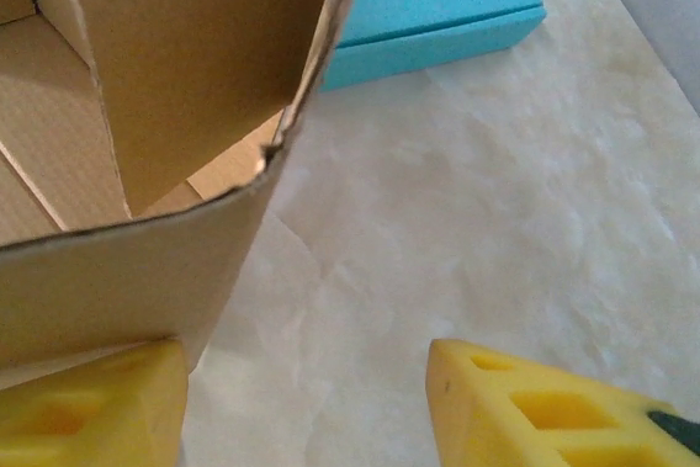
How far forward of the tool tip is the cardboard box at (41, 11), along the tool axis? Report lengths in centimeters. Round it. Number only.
15
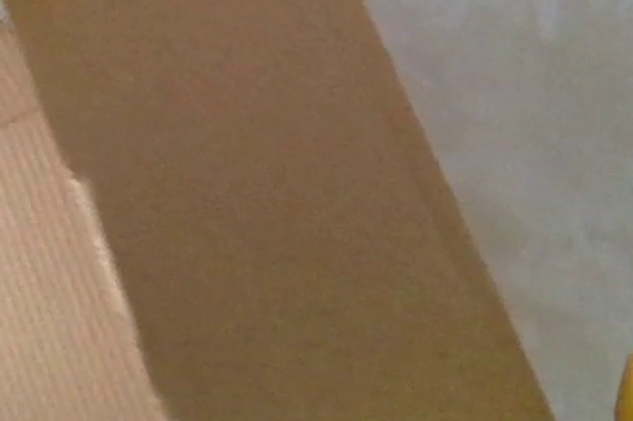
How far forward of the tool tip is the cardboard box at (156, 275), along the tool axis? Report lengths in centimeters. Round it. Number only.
1
